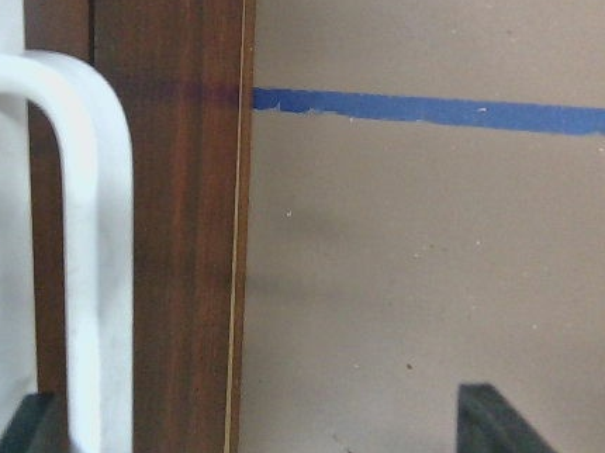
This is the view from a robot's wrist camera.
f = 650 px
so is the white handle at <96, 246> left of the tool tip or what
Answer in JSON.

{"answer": true}

